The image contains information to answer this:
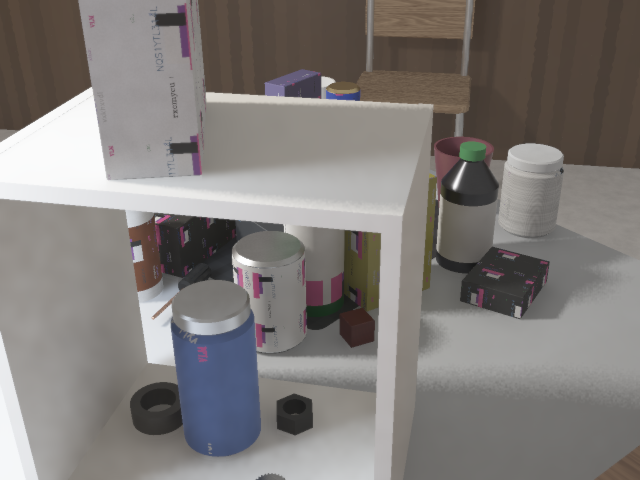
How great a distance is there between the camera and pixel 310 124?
53.9cm

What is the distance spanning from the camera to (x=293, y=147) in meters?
0.50

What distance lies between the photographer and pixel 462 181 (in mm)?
882

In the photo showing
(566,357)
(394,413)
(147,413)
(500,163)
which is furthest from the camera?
(500,163)

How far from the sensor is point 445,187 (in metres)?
0.90

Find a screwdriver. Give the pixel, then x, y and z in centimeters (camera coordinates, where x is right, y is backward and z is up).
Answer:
(189, 278), at (-15.3, -88.5, -4.5)

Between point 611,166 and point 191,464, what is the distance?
121.93 inches

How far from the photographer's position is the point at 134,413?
0.67m

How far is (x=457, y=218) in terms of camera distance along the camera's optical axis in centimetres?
89.7

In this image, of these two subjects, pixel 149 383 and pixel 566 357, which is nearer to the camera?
pixel 149 383

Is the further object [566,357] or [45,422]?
[566,357]

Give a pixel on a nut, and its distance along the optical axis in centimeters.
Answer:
[297,408], 68.8 centimeters

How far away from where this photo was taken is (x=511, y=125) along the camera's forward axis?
3352 millimetres

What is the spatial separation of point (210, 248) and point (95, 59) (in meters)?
0.56

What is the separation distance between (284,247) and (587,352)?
0.33 meters

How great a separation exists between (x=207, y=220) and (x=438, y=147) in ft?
1.14

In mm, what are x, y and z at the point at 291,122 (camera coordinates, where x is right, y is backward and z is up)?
(-20, -543, 84)

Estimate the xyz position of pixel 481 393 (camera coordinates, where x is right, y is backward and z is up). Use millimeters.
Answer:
(156, -730, -148)

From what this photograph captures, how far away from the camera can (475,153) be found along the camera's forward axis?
87.3 cm
